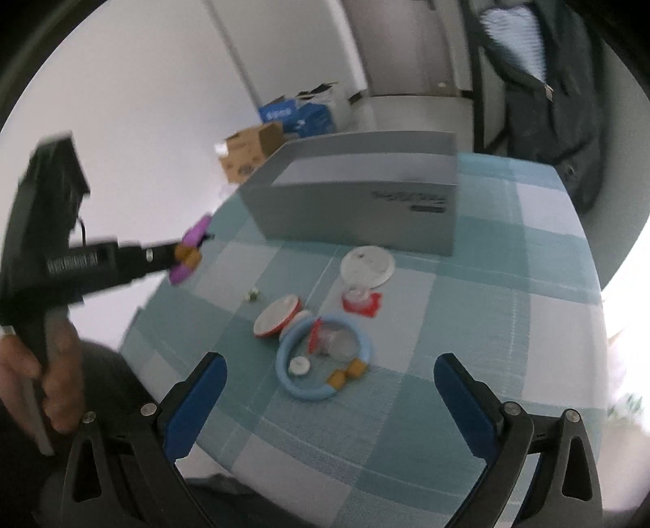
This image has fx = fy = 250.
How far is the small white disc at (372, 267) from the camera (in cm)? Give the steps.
Physical size ≈ 4.2 cm
Endpoints: (340, 267), (395, 267)
Apparent size = 395 - 340 = 55 px
Depth = focal length × physical size / apparent size = 250 × 4.2 / 55 = 19.1 cm
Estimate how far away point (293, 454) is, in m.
0.118
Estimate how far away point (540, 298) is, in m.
0.127
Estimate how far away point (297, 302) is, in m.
0.170
